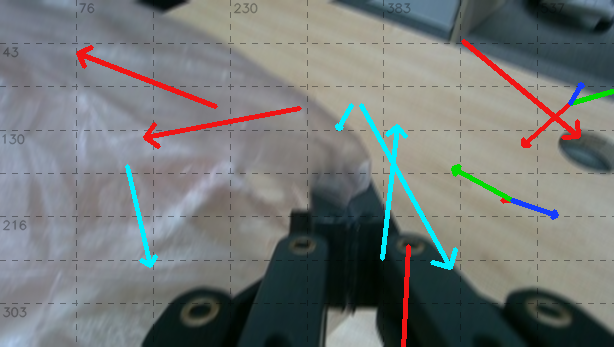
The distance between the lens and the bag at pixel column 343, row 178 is 10.8 centimeters.
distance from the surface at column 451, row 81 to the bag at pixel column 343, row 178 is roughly 30.3 centimeters
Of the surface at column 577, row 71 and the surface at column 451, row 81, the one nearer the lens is the surface at column 451, row 81.
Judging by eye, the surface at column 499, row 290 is 21.4 centimeters from the camera.
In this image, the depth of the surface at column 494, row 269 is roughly 22.3 centimeters.
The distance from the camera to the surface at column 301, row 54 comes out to 39.8 centimeters.
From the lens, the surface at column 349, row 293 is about 8.2 centimeters away.
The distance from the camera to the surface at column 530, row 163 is 27.8 centimeters.
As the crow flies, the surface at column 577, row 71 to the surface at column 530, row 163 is 139.7 centimeters.
